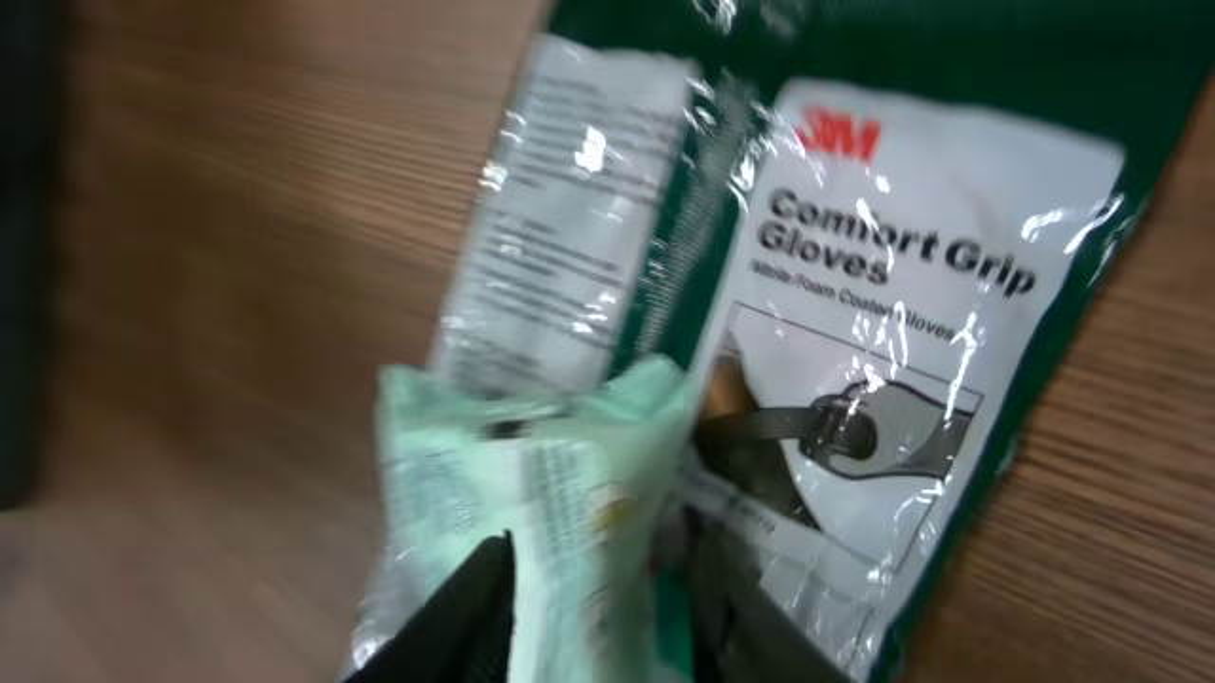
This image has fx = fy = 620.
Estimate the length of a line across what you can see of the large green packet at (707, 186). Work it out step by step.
Actual size ≈ 14.2 cm
Opposite edges: (519, 86), (1050, 369)
Apparent size = √((1050 − 519)² + (369 − 86)²) = 602 px
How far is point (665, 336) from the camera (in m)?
0.142
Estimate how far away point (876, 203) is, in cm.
12.1
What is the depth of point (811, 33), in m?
0.129
